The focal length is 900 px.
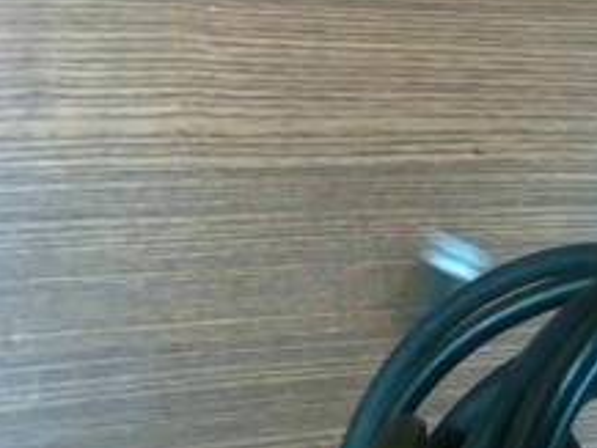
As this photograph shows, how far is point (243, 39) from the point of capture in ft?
0.930

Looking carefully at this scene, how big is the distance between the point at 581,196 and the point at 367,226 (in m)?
0.074

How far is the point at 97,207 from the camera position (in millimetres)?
273

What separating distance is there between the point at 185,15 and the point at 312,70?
42mm

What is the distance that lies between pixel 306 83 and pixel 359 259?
0.189ft

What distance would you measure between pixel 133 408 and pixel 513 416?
196 millimetres

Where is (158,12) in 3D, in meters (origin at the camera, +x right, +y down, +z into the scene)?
(-0.042, -0.065, 0.282)

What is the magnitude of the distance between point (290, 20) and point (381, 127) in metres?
0.045

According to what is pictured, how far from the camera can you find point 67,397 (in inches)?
10.49

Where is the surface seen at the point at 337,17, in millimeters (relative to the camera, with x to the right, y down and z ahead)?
(13, -67, 288)

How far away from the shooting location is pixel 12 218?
0.270m

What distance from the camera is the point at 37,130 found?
27.4 cm

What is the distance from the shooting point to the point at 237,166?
27.9 centimetres

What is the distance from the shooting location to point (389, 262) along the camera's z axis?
0.920 ft

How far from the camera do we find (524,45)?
294 mm

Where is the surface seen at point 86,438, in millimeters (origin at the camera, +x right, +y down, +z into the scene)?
(-56, 58, 266)

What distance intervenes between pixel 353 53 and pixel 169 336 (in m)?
0.103

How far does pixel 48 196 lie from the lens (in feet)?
0.892
